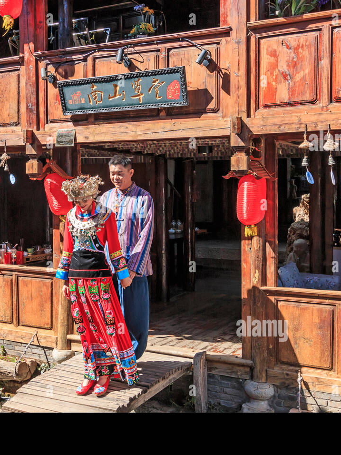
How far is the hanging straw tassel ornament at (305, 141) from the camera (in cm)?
644.3
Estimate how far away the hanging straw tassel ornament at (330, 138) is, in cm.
622.7
